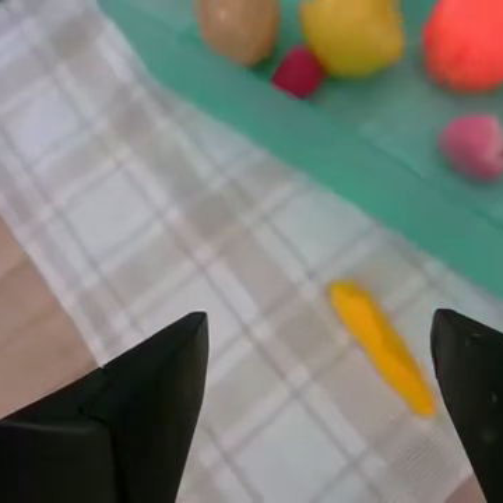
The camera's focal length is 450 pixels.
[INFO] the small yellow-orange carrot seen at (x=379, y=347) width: 17 mm
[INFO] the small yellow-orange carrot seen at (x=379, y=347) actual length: 68 mm
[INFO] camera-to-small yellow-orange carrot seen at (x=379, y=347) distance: 187 mm
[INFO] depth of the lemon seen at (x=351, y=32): 206 mm
